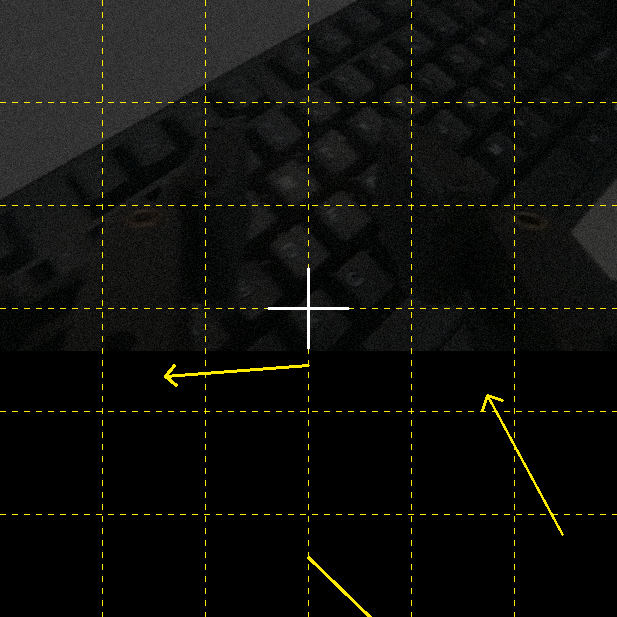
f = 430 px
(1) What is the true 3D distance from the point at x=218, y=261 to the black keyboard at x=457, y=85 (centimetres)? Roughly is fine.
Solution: Roughly 13 centimeters.
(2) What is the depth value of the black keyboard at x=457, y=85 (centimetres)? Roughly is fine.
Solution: Roughly 17 centimeters.
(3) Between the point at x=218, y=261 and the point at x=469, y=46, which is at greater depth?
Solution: The point at x=469, y=46.
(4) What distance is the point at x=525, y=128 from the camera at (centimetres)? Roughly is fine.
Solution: Roughly 17 centimeters.
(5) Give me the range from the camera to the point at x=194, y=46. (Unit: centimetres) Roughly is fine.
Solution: Roughly 20 centimeters.
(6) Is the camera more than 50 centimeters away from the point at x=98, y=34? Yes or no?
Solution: No.
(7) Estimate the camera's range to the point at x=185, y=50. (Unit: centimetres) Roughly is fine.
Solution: Roughly 19 centimeters.
